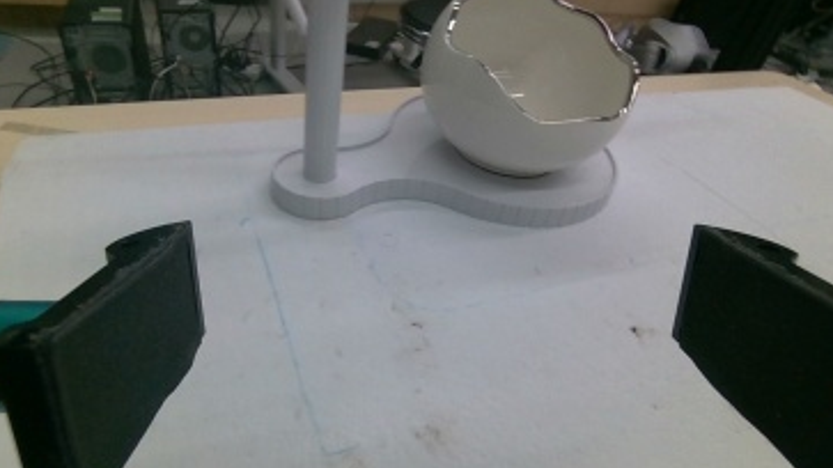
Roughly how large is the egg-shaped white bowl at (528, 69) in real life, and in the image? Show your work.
Physical size ≈ 12.6 cm
Edge pixels: (449, 4), (595, 150)
Apparent size = √((595 − 449)² + (150 − 4)²) = 206 px
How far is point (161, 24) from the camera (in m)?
1.46
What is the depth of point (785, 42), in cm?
296.5
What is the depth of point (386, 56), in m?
2.24
